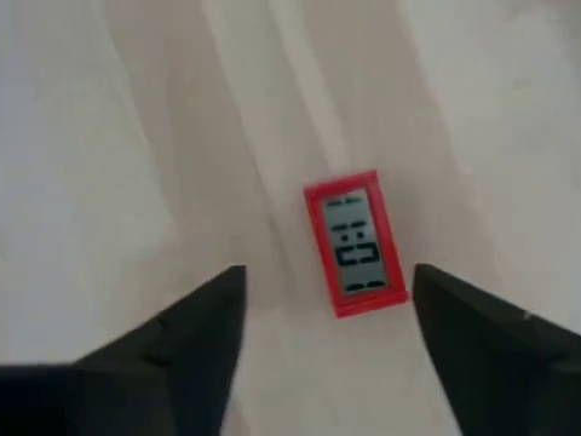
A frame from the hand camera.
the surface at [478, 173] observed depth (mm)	188
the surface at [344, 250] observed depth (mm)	183
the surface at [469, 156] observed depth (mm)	188
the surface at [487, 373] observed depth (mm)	72
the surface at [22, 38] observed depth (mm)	203
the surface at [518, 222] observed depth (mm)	186
